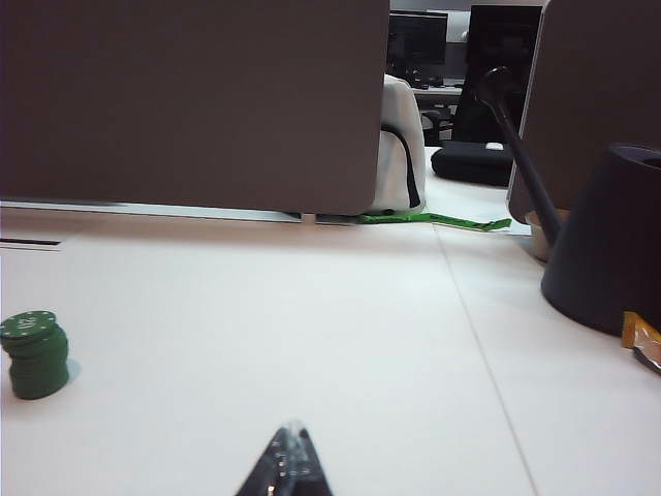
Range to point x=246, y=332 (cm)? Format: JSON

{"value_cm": 45.4}

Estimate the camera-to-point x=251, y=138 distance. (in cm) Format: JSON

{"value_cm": 68.0}

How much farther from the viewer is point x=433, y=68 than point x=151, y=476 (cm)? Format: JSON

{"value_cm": 343.5}

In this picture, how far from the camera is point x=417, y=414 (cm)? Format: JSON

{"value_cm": 36.0}

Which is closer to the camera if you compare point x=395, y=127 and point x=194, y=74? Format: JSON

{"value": "point x=194, y=74"}

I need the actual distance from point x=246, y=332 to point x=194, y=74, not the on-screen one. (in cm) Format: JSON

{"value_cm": 38.8}

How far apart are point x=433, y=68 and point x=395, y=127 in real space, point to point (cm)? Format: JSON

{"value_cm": 329.7}

